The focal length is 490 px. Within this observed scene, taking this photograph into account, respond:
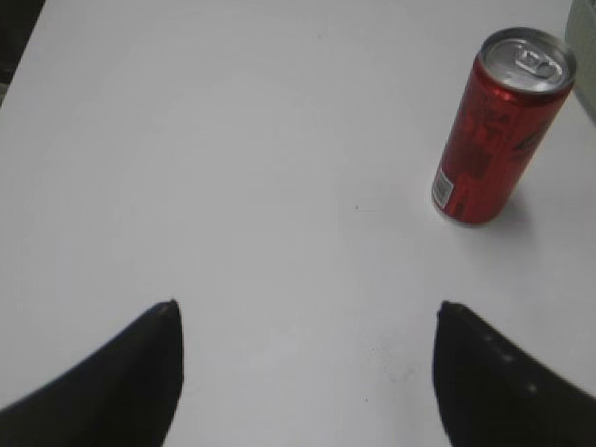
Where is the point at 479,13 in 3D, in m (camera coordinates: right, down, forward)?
(0.194, -0.226, 0.526)

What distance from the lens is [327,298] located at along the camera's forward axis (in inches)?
13.49

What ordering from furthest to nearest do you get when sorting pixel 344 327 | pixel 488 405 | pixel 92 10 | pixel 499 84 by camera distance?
pixel 92 10, pixel 344 327, pixel 499 84, pixel 488 405

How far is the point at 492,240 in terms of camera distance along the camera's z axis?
369mm

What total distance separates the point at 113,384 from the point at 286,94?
1.303ft

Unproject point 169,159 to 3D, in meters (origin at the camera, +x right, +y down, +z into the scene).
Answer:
(-0.107, -0.053, 0.408)

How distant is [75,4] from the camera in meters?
0.520

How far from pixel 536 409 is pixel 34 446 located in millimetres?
70

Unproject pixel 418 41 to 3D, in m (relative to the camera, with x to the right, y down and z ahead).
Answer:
(0.124, -0.186, 0.500)

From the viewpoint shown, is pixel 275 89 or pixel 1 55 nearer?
pixel 275 89

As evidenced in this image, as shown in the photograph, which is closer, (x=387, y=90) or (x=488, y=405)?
(x=488, y=405)

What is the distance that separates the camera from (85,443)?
72 mm

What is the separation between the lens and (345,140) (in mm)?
422

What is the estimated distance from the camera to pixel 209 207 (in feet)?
1.254

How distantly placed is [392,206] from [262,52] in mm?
214

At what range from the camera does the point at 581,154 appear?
41.3cm

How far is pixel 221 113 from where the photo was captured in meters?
0.438

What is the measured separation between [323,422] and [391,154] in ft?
0.720

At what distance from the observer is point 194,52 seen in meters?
0.481

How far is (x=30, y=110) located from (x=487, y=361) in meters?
0.459

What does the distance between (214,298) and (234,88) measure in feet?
0.689

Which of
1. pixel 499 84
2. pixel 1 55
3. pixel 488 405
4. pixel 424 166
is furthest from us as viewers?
pixel 1 55

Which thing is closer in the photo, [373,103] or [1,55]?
[373,103]
